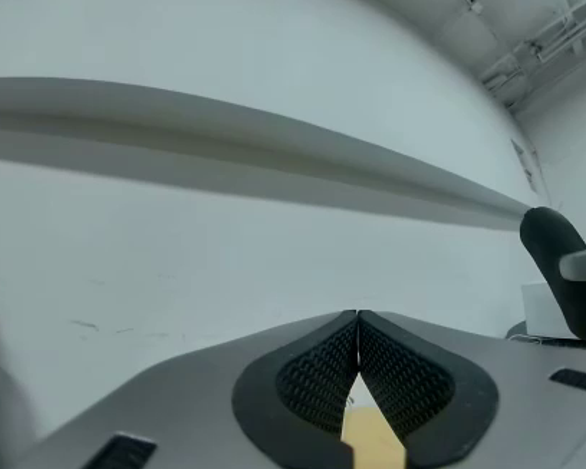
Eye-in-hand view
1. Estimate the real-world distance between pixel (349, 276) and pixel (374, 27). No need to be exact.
Approx. 131 centimeters.
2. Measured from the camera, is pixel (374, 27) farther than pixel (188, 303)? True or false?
True.
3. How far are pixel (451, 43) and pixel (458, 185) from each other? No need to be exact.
Approx. 179 centimeters.
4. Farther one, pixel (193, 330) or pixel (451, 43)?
Pixel (451, 43).
